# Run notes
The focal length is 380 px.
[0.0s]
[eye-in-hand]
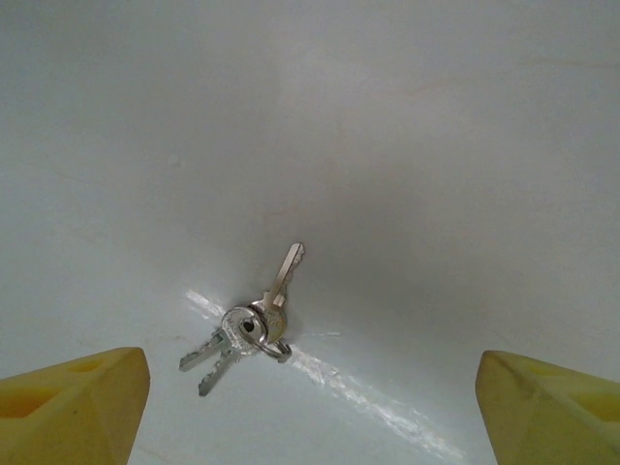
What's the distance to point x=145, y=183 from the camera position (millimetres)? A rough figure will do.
Approx. 143 millimeters.
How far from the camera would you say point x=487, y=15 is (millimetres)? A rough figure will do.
Approx. 119 millimeters.
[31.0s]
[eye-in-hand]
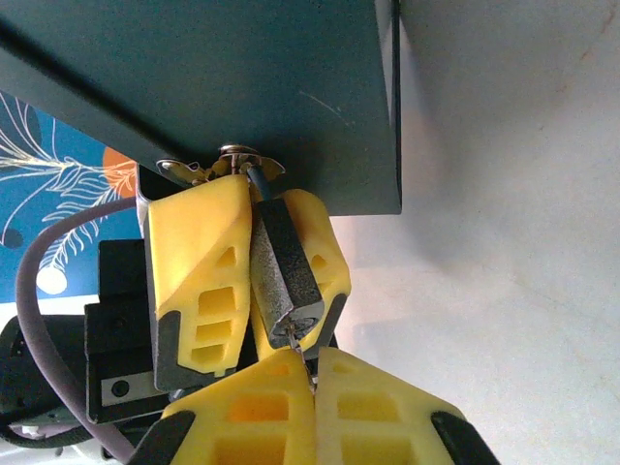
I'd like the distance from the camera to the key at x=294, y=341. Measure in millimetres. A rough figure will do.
Approx. 95 millimeters.
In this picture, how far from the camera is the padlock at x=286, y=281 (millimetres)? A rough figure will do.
Approx. 84 millimeters.
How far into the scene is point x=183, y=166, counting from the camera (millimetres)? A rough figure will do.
Approx. 111 millimeters.
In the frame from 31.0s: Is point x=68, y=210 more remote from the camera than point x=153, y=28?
Yes.
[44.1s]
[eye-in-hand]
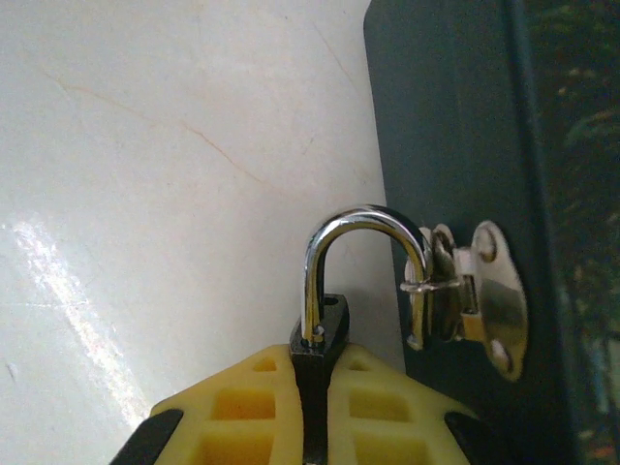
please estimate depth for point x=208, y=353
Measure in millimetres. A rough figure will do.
Approx. 115 millimeters.
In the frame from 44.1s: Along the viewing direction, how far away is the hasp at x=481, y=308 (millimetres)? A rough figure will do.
Approx. 62 millimeters.
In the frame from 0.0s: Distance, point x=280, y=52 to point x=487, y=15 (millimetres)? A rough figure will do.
Approx. 68 millimeters.
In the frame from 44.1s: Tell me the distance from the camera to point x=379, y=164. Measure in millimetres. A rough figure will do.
Approx. 119 millimeters.
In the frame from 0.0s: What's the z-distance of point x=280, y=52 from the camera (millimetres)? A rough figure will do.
Approx. 131 millimeters.
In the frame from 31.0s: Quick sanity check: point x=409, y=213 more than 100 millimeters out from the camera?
Yes.
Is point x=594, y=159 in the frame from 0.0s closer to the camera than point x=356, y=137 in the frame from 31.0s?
No.
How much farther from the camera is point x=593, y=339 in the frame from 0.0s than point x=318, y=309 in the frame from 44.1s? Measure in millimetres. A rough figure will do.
40 millimeters.
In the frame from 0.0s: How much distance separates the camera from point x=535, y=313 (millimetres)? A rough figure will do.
Approx. 124 millimeters.
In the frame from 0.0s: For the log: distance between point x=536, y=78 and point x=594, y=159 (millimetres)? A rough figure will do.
Approx. 31 millimeters.
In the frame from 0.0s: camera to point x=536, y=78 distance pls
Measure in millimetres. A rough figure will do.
Approx. 119 millimeters.
